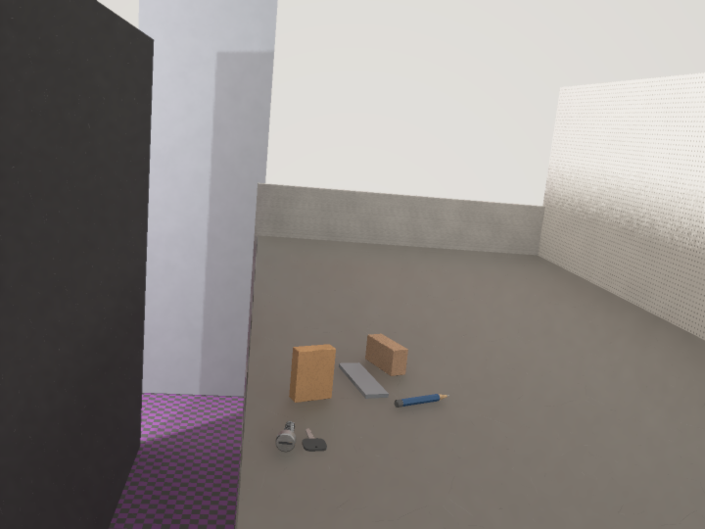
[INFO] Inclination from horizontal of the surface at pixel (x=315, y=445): 3°
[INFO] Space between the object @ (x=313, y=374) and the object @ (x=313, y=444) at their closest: 0.082 m
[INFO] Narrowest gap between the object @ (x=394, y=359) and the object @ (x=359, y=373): 0.026 m
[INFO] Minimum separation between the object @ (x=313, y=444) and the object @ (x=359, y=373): 0.135 m
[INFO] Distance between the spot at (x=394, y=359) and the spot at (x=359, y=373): 0.057 m
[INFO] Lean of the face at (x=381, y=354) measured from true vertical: 0°
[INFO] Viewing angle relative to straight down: 79°
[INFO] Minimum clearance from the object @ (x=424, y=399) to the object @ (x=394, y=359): 0.095 m
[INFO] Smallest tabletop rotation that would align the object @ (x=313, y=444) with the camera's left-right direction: 76°
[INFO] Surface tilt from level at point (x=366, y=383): 0°
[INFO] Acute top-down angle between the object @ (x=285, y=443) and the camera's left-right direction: 88°
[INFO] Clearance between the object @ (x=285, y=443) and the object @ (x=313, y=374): 0.094 m
